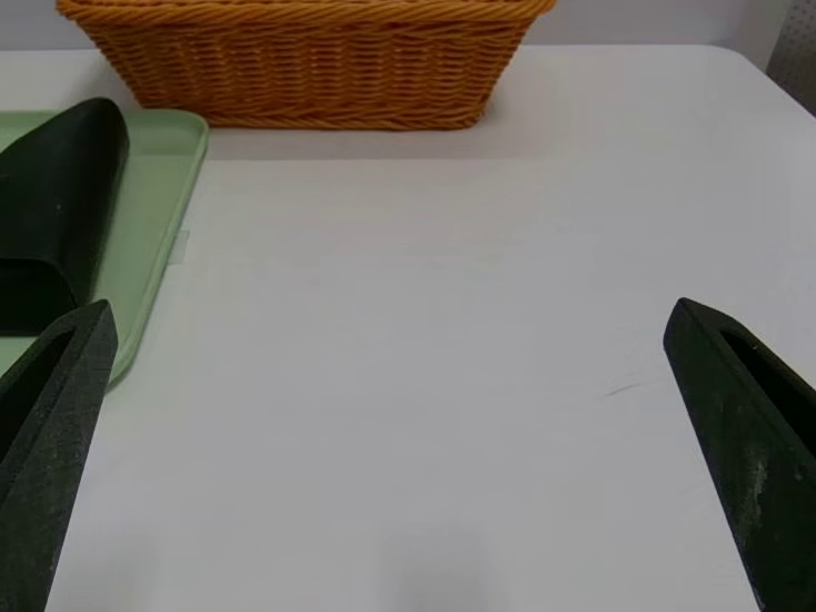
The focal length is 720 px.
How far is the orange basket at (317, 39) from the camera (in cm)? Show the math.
True size ≈ 25.0 cm
Opposite edges: (92, 39), (520, 39)
Apparent size = 520 − 92 = 428 px
Depth = focal length × true size / apparent size = 720 × 25.0 / 428 = 42.1 cm
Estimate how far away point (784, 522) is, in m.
0.085
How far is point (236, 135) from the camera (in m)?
0.467
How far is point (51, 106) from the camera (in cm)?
51.0
